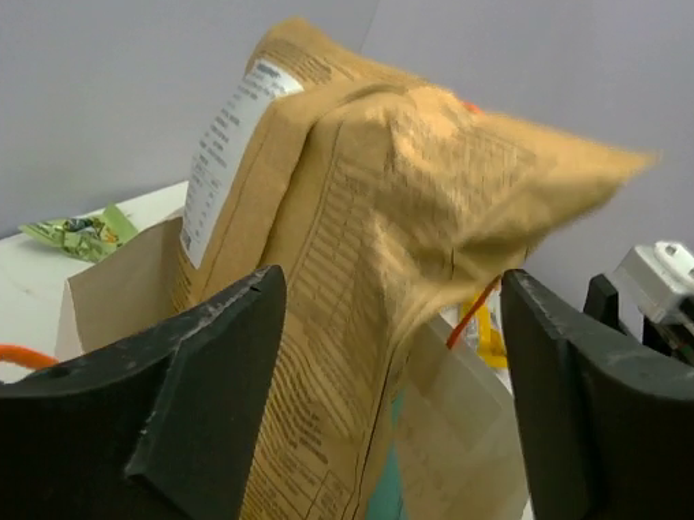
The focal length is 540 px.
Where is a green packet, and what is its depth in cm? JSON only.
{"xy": [86, 238], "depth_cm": 51.8}
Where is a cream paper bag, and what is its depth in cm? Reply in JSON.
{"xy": [456, 440], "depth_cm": 24.4}
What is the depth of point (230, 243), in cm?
21.5
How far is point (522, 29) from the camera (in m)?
0.666
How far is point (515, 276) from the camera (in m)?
0.135
